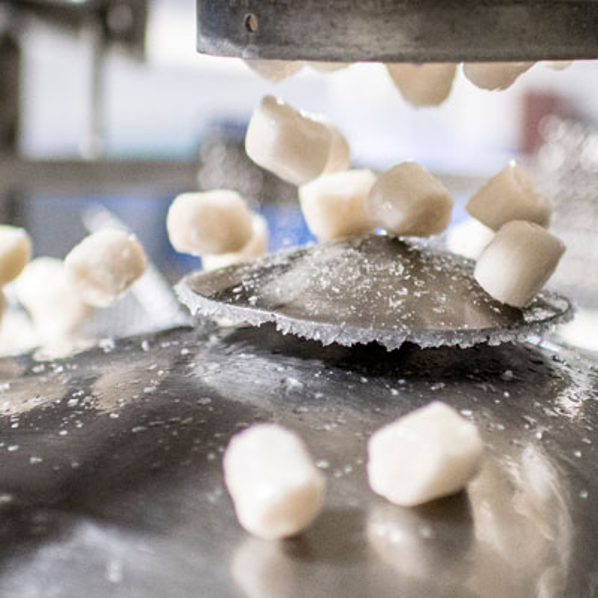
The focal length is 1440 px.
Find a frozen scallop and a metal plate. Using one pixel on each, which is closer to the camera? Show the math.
Frozen scallop: pixel (272, 482), depth ≈ 39.9 cm
Metal plate: pixel (367, 295), depth ≈ 48.4 cm
Comparison: 39.9 < 48.4
Closer to the camera: frozen scallop
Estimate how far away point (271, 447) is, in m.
0.410
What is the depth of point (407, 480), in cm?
41.5
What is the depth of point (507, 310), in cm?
49.2
